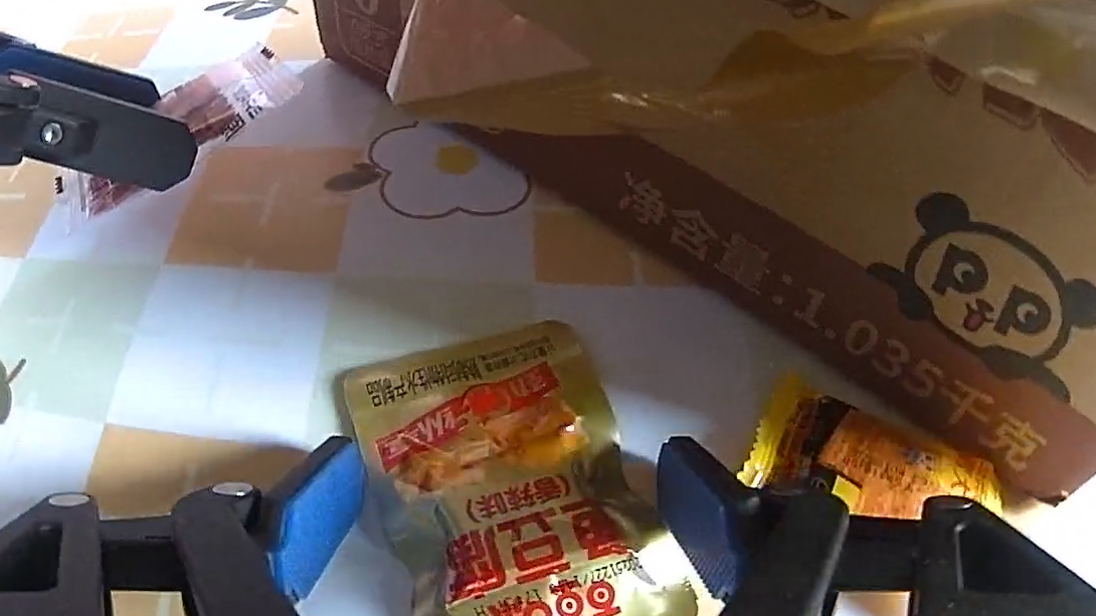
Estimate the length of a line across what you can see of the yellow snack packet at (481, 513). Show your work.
Real span ≈ 5.2 cm
Endpoints: (392, 539), (623, 473)
Span in pixels = √((623 - 392)² + (539 - 473)²) = 240 px
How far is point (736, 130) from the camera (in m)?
0.162
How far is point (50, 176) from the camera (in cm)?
23.7
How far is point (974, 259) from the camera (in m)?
0.133
